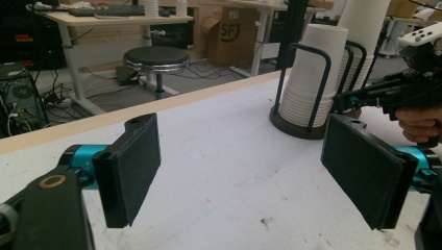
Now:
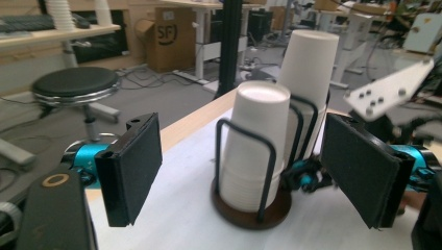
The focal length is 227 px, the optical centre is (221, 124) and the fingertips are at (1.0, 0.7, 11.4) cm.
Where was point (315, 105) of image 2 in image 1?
[365, 51]
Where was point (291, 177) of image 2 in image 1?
[341, 98]
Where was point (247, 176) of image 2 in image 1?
[304, 94]
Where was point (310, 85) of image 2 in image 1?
[363, 33]
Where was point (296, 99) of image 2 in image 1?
[350, 44]
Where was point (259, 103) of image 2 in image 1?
[324, 29]
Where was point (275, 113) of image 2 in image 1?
[336, 39]
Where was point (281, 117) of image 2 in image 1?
[340, 43]
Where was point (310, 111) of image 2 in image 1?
[359, 55]
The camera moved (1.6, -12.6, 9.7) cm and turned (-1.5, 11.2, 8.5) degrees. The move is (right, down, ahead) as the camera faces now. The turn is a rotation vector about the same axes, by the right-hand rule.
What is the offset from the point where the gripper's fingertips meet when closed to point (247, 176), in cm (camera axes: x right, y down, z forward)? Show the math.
Match in image 1: (304, 94)
Lens distortion: small
Without the rotation = (304, 94) rotated by (1.5, -11.2, -8.5) degrees = (251, 81)
Shift in y = 81 - 176 = -95 px
Pixels from centre = 81 - 124 = -43 px
Depth = (focal length * move down - pixels from centre * move ahead) / shift = (227 * (-12.6) - (-43) * 9.7) / (-95) = (-2860.2 - (-417.1)) / (-95) = -2443.1 / (-95) = 25.7 cm
Right of the camera = (x - centre x) * depth / focal length = (247 - 221) * 25.7 / 227 = 2.9 cm
Down from the camera = (y - centre y) * depth / focal length = (176 - 124) * 25.7 / 227 = 5.9 cm
From the fingertips = (right, down, depth) - fingertips = (2.9, 5.9, 25.7) - (1.0, 0.7, 11.4) = (1.9, 5.2, 14.3) cm
Between the fingers? no
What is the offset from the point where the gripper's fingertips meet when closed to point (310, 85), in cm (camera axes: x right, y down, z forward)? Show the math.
Match in image 1: (363, 33)
Lens distortion: small
Without the rotation = (363, 33) rotated by (1.5, -11.2, -8.5) degrees = (295, 19)
Shift in y = 19 - 85 = -66 px
Pixels from centre = 19 - 124 = -105 px
Depth = (focal length * move down - pixels from centre * move ahead) / shift = (227 * (-12.6) - (-105) * 9.7) / (-66) = (-2860.2 - (-1018.5)) / (-66) = -1841.7 / (-66) = 27.9 cm
Right of the camera = (x - centre x) * depth / focal length = (310 - 221) * 27.9 / 227 = 10.9 cm
Down from the camera = (y - centre y) * depth / focal length = (85 - 124) * 27.9 / 227 = -4.8 cm
From the fingertips = (right, down, depth) - fingertips = (10.9, -4.8, 27.9) - (1.0, 0.7, 11.4) = (9.9, -5.5, 16.5) cm
Between the fingers? no
